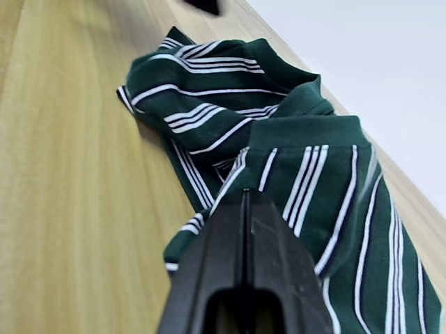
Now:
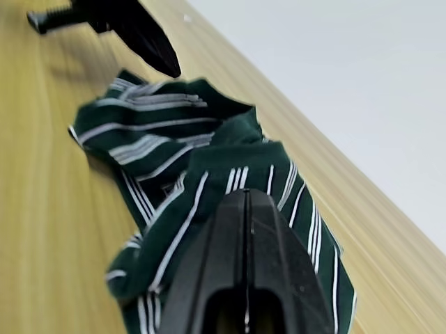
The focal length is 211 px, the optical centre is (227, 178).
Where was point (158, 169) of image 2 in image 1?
[214, 142]
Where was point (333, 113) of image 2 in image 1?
[380, 99]
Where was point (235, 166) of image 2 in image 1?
[312, 142]
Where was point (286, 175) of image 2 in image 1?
[368, 156]
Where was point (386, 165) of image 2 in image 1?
[435, 162]
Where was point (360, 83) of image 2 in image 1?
[415, 67]
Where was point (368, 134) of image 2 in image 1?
[418, 126]
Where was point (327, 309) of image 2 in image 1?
on the gripper
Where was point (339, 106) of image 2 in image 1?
[388, 92]
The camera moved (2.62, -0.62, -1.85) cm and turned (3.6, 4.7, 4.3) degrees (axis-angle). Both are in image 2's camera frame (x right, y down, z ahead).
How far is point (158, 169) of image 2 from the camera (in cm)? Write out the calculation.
Same point in image 1: (214, 142)
Lens distortion: small
Without the rotation = (214, 142) rotated by (-3.6, -4.7, -4.3) degrees = (195, 157)
Shift in x = 195 - 158 = 37 px
Pixels from centre = 195 - 227 = -32 px
Depth = (focal length · move right - pixels from centre · move ahead) / shift = (211 · 2.62 - (-32) · (-1.85)) / 37 = (552.82 - 59.2) / 37 = 493.62 / 37 = 13.3 cm
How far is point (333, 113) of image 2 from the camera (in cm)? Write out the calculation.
Same point in image 1: (380, 99)
Lens distortion: small
Without the rotation = (380, 99) rotated by (-3.6, -4.7, -4.3) degrees = (347, 108)
Shift in x = 347 - 333 = 14 px
Pixels from centre = 347 - 227 = 120 px
Depth = (focal length · move right - pixels from centre · move ahead) / shift = (211 · 2.62 - 120 · (-1.85)) / 14 = (552.82 - (-222)) / 14 = 774.82 / 14 = 55.3 cm
